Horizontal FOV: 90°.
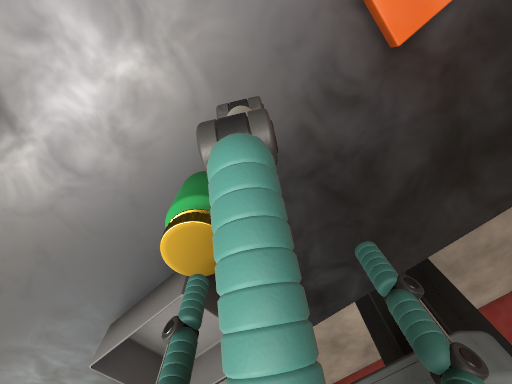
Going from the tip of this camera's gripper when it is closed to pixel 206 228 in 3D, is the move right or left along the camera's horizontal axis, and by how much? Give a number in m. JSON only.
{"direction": "left", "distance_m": 0.048}

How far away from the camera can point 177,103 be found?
0.810 ft

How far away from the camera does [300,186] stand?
0.290 metres

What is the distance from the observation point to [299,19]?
0.727 feet

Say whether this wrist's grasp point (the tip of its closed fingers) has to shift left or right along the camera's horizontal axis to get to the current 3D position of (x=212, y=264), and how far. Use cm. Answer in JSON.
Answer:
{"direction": "left", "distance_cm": 4.6}

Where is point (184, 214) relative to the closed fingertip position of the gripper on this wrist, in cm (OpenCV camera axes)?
(-6.7, -0.4, 3.0)

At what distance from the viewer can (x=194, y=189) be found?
9.12 inches

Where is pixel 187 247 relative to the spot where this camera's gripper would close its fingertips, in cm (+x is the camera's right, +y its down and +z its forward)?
(-6.4, 2.1, 2.8)

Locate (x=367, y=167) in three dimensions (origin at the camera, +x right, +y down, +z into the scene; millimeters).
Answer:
(123, -27, 284)

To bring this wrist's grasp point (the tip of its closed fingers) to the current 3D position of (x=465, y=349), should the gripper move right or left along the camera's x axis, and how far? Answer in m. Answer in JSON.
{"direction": "right", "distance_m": 0.082}

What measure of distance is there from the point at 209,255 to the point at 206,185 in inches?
2.61

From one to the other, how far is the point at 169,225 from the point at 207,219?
0.032m

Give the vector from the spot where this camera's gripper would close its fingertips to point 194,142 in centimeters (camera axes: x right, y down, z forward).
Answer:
(-7.3, -7.3, 8.9)

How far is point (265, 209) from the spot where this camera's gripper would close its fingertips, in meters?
0.129

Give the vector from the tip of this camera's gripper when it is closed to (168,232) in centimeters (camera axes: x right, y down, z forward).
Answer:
(-7.7, 0.9, 2.1)

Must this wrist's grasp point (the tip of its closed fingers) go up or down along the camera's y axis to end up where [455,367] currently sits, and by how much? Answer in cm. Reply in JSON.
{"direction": "down", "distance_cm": 5.1}

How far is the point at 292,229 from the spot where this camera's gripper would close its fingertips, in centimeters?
14.7

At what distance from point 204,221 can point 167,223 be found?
0.049 m

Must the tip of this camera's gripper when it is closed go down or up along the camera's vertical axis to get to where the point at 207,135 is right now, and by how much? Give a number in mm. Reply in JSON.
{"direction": "up", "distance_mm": 35}

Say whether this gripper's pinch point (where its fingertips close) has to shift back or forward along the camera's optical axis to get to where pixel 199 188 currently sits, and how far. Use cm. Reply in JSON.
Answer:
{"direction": "forward", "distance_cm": 5.8}
